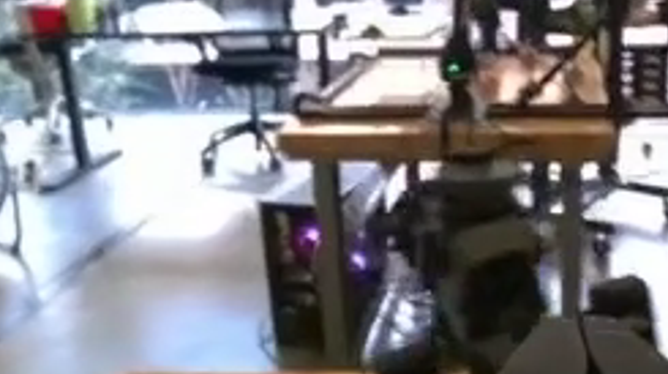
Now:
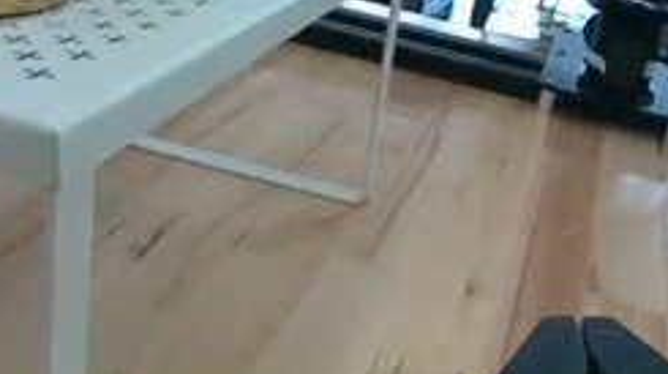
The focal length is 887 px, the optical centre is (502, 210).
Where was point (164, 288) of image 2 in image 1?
out of view
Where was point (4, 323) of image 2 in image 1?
out of view
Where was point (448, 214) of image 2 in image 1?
out of view
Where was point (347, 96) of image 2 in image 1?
out of view
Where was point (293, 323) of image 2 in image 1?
out of view
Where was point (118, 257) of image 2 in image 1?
out of view
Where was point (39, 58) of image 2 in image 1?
out of view
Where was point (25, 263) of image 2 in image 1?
out of view
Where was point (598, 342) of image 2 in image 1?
on the gripper
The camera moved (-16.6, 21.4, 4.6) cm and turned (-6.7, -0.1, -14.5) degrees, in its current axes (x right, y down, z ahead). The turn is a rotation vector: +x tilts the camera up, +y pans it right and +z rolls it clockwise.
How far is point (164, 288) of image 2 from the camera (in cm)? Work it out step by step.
In image 1: out of view, so can't triangulate
Depth ≈ 40.7 cm
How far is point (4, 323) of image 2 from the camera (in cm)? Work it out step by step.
In image 1: out of view, so can't triangulate
Depth ≈ 36.0 cm
